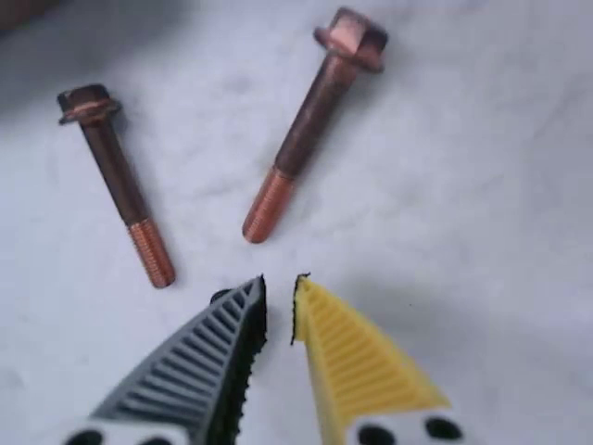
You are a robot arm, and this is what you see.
Of the surface at column 357, row 110 and the surface at column 94, row 325, which is a longer way from the camera?
The surface at column 94, row 325.

Need depth of the surface at column 257, row 346 from the camera. Answer in centimeters.
Roughly 11.5 cm.

Between the surface at column 259, row 413 and the bolt located at column 310, row 121, what's closest to the camera?
The bolt located at column 310, row 121.

Depth to the surface at column 209, row 197, please. Answer in centimeters.
Roughly 15.0 cm.

Tell me if the surface at column 460, row 203 is nearer to the camera than 30 cm.
Yes.

